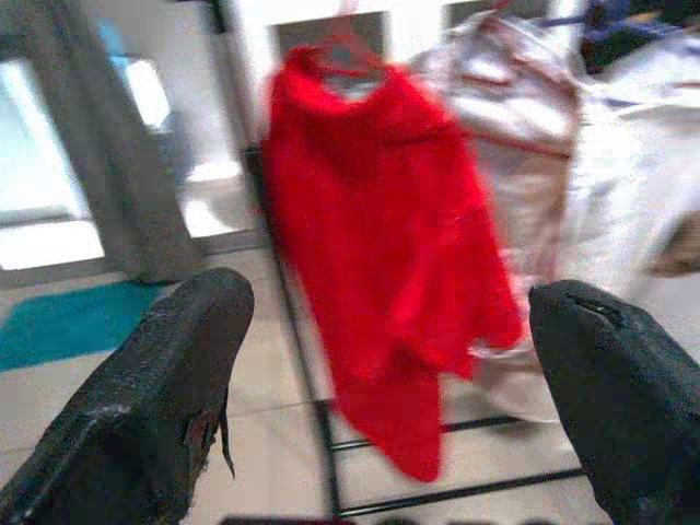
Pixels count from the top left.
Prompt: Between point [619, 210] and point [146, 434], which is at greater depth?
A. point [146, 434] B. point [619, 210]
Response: B

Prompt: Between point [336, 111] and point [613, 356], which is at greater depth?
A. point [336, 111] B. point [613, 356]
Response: A

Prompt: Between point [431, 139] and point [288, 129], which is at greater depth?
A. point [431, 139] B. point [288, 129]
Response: B

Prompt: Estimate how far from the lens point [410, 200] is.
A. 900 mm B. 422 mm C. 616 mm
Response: B

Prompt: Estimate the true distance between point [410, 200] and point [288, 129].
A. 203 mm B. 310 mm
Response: A

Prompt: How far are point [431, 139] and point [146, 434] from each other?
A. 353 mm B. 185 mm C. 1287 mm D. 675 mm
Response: A

